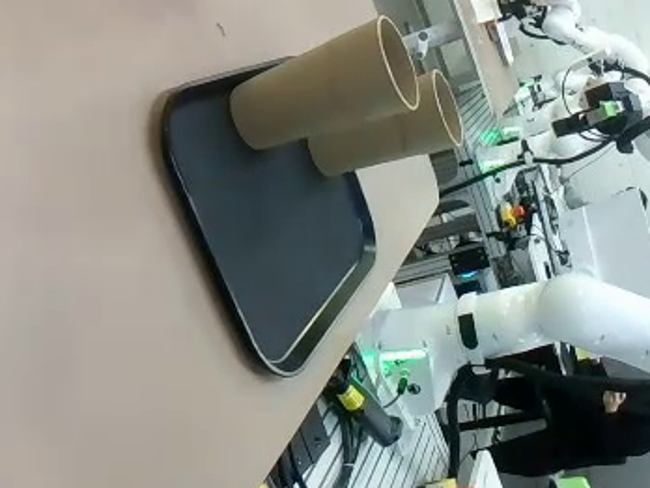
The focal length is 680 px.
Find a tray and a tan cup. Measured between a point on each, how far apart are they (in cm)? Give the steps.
Tray: at (286, 232), depth ≈ 64.7 cm
Tan cup: at (353, 79), depth ≈ 54.3 cm
Gap in the image plane ≈ 13.8 cm
Depth gap = 64.7 − 54.3 = 10.4 cm
Distance = √(gap in the image plane² + depth gap²) = √(13.8² + 10.4²) = 17.3 cm
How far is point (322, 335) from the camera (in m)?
0.639
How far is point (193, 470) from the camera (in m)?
0.447
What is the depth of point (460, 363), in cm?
110.4
